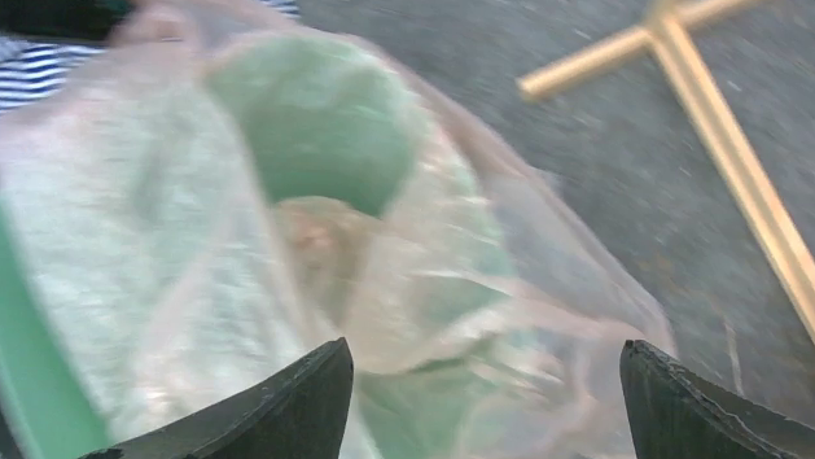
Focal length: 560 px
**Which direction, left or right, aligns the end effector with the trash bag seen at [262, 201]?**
Left.

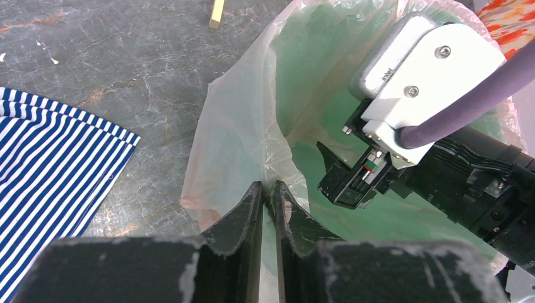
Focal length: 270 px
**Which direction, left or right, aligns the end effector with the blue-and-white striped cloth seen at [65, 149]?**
Left.

